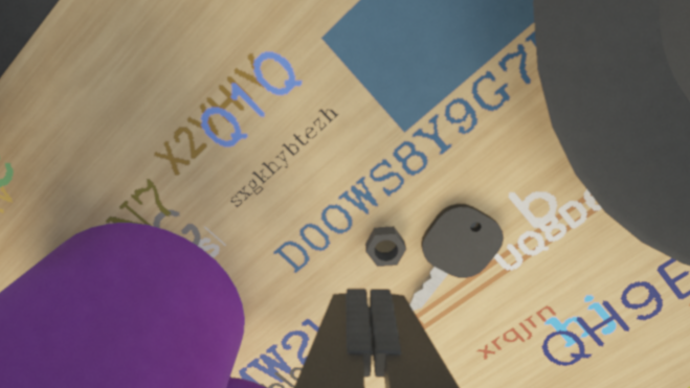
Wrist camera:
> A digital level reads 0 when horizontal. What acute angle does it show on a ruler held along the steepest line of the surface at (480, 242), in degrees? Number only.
0
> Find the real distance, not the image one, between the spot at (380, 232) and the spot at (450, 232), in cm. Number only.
2.5
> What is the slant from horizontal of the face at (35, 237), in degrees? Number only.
0
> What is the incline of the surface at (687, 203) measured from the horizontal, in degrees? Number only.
24
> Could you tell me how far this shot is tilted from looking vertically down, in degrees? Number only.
22
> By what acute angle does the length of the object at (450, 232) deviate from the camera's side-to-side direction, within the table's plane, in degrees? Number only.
60
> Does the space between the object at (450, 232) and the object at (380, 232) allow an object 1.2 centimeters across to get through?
No
